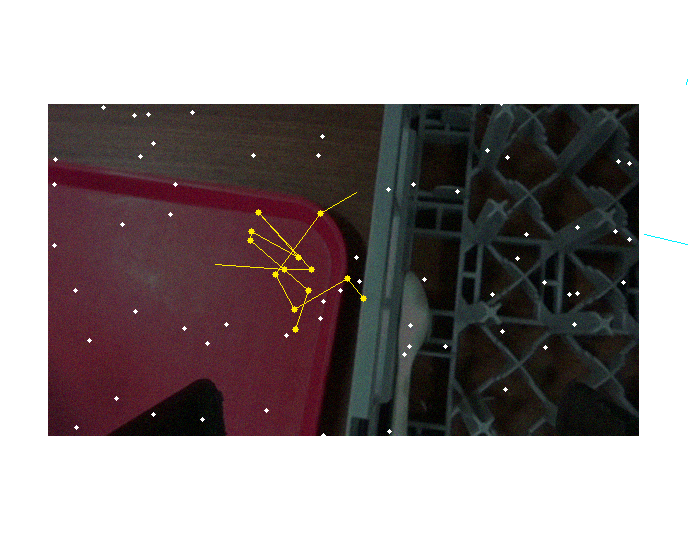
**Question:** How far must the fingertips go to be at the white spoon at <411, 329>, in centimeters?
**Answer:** 16.7 cm

